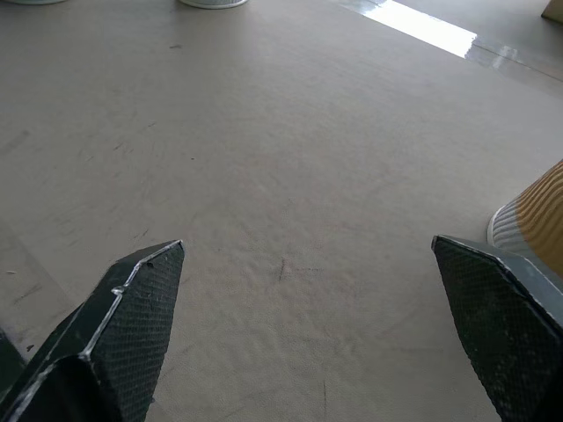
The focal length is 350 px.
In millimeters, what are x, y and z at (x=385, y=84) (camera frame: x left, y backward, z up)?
(-80, -250, 92)

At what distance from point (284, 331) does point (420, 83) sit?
8.50 inches

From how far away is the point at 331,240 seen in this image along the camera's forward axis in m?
0.161

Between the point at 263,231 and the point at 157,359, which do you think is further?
the point at 263,231

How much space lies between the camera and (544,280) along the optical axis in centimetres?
6.7

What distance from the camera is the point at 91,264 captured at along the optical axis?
0.143 meters

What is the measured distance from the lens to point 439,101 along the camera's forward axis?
24.3cm

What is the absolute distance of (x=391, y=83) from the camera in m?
0.253

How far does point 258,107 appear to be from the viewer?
221 millimetres

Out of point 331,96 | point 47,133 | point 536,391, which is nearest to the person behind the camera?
point 536,391

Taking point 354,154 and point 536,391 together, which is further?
point 354,154

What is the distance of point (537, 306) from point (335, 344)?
81 millimetres

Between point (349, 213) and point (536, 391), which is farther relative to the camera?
point (349, 213)

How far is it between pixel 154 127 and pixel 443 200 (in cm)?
16.7

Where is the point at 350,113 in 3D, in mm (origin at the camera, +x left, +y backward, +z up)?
(-48, -224, 63)

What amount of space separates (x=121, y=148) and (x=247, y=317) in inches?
4.67

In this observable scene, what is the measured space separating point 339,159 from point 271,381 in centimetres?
12.3

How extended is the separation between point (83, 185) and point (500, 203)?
21.6 cm

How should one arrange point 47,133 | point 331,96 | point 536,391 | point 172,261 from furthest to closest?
point 331,96, point 47,133, point 172,261, point 536,391

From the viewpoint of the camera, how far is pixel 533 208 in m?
0.150

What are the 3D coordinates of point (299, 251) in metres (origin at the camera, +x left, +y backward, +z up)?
(-0.010, -0.156, -0.019)

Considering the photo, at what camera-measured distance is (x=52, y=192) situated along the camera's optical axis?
6.52 inches

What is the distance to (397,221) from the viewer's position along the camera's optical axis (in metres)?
0.171
